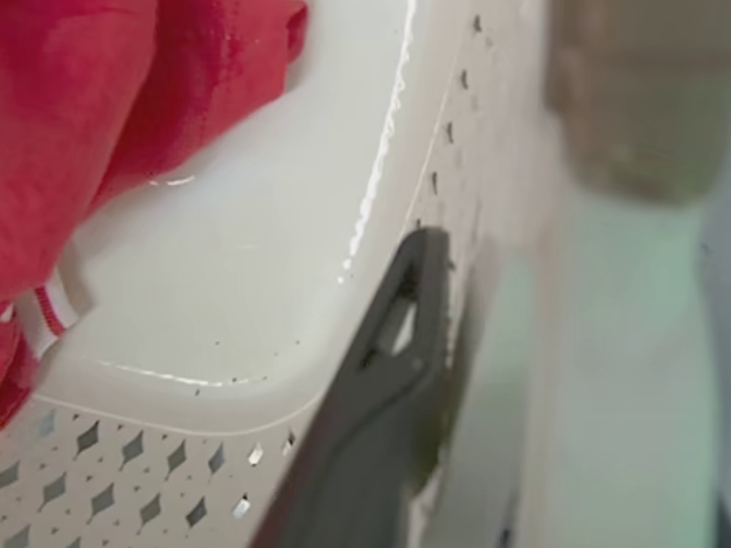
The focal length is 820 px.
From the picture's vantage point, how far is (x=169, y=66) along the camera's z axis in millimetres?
204

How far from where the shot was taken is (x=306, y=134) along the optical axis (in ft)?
0.76

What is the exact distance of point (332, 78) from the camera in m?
0.22

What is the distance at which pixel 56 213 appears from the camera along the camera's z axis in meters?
0.19
